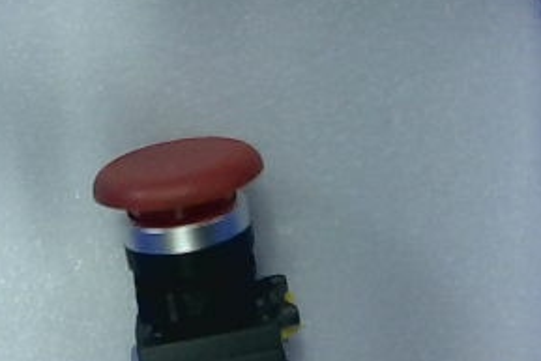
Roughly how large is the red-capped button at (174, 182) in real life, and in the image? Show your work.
Actual span ≈ 3.7 cm
Edges: (94, 197), (262, 167)
Span in pixels = √((262 − 94)² + (197 − 167)²) = 171 px
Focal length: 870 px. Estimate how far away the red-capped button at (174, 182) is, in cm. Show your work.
Distance = focal length × actual span / span in pixels = 870 × 3.7 / 171 = 18.8 cm
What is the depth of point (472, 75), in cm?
21.0
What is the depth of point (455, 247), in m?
0.215
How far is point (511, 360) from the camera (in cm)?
21.8
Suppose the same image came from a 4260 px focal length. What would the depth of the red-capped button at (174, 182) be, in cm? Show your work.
Distance = focal length × actual span / span in pixels = 4260 × 3.7 / 171 = 92.2 cm
